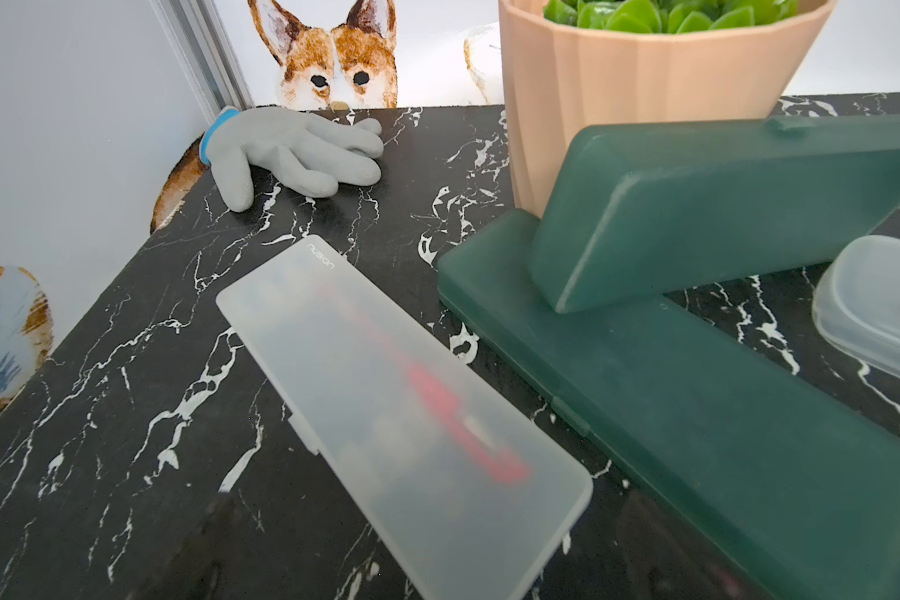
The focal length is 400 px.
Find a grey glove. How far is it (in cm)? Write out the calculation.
Pixel: (315, 152)
Edges: (202, 160), (378, 157)
Span in the image = √((378 - 202)² + (160 - 157)²) = 176 px
Actual span ≈ 14.9 cm
Depth = focal length × actual span / span in the image = 400 × 14.9 / 176 = 33.9 cm
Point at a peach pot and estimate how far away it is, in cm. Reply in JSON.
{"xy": [582, 79], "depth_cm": 15.9}
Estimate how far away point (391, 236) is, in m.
0.273
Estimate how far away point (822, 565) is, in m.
0.117
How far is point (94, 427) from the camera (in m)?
0.200
